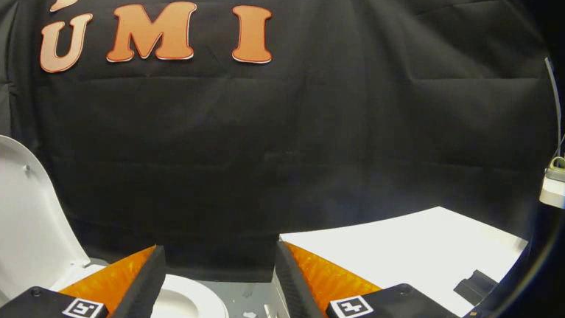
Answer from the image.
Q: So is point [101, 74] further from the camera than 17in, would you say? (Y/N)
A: Y
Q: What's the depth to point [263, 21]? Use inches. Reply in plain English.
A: The image puts point [263, 21] at a depth of 36.8in.
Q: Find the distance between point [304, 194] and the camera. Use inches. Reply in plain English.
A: The distance from the camera to point [304, 194] is 46.4in.
